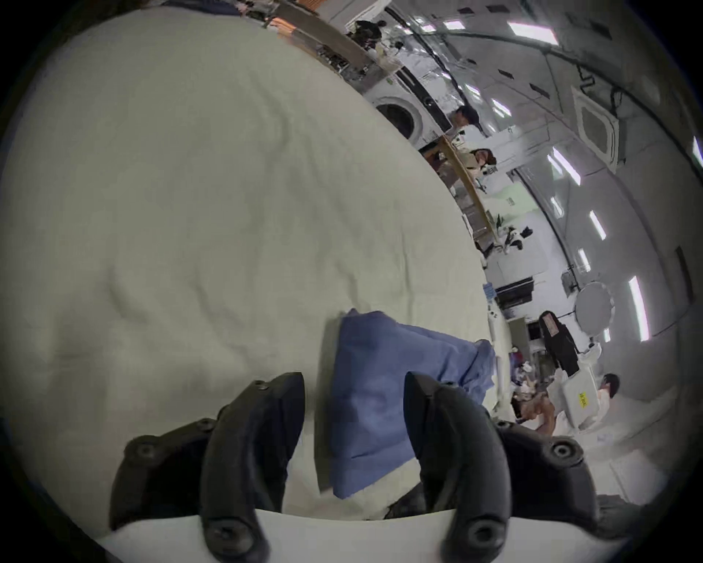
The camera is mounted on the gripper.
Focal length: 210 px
[INFO] measured depth of the spot at 463,116: 1537 millimeters.
[INFO] the spot at 455,311 observed depth: 397 millimeters.
[INFO] the spot at 455,292 distance from viewpoint: 435 millimeters.
[INFO] the spot at 498,320 depth (from camera): 726 millimeters.
